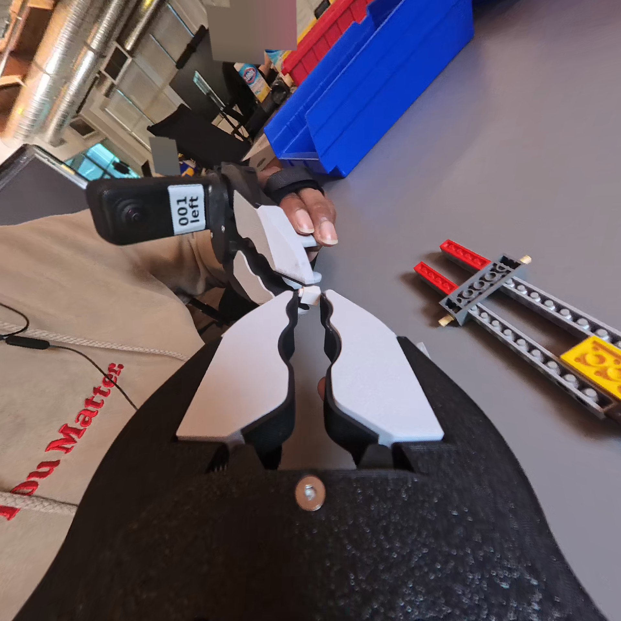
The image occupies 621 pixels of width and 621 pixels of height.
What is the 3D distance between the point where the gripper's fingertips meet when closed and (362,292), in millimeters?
112

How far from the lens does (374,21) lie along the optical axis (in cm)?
46.9

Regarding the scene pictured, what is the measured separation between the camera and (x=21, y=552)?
0.154 meters

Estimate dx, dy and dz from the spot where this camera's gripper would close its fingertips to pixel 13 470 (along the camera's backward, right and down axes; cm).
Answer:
(-2.7, -19.5, 11.3)

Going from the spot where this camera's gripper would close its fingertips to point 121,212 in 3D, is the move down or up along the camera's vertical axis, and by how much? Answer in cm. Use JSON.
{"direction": "up", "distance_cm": 6.1}

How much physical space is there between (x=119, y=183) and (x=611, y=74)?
14.55 inches

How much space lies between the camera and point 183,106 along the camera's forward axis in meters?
1.117

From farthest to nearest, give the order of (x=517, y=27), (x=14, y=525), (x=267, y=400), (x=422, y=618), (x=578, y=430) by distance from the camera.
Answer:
1. (x=517, y=27)
2. (x=14, y=525)
3. (x=578, y=430)
4. (x=267, y=400)
5. (x=422, y=618)

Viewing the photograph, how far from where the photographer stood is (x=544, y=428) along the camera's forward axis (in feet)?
0.398

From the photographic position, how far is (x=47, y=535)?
161 mm

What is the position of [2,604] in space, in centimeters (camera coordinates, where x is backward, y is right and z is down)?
(-14.2, -16.8, 16.1)

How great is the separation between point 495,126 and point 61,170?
0.922 metres

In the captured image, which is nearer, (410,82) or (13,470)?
(13,470)

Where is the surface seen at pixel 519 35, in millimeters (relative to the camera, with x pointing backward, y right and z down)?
(-300, 241, -317)

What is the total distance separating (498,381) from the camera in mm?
142

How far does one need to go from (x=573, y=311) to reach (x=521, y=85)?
0.864 ft

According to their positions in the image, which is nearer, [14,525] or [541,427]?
[541,427]

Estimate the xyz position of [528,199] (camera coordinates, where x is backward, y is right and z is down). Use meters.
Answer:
(-0.186, 0.156, -0.079)

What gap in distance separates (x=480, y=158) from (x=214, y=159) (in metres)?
0.993

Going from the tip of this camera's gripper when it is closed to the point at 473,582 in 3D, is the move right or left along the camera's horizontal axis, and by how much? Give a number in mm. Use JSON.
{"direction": "right", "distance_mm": 25}

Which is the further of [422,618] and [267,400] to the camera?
[267,400]

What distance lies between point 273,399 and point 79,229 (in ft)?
1.213

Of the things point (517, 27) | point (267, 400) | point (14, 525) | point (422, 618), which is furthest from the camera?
point (517, 27)

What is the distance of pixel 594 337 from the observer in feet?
0.378

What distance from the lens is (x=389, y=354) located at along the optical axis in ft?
0.287

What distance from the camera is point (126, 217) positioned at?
188 millimetres

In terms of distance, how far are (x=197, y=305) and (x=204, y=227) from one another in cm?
49.4
